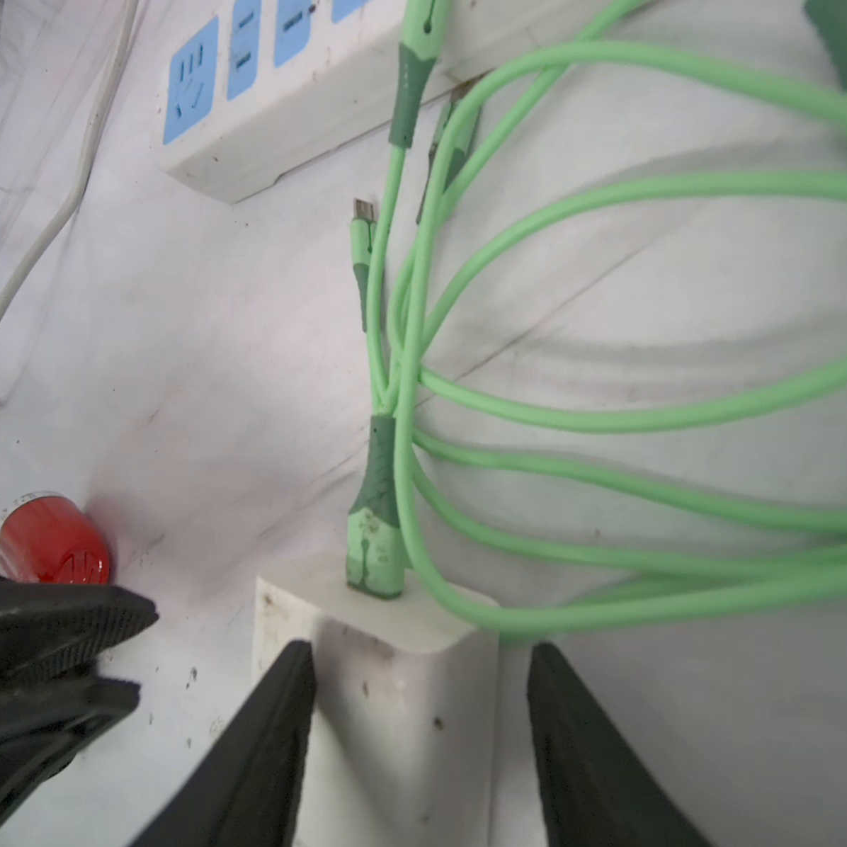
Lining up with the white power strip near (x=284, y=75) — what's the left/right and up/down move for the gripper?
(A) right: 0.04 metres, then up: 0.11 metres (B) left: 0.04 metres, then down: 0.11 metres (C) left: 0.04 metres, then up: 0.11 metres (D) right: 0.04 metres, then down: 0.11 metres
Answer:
(C) left: 0.04 metres, then up: 0.11 metres
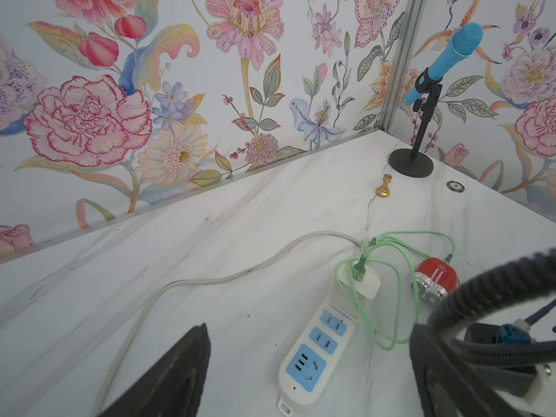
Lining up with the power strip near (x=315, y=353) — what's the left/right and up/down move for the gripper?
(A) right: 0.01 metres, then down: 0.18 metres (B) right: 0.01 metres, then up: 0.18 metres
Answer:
(A) right: 0.01 metres, then down: 0.18 metres
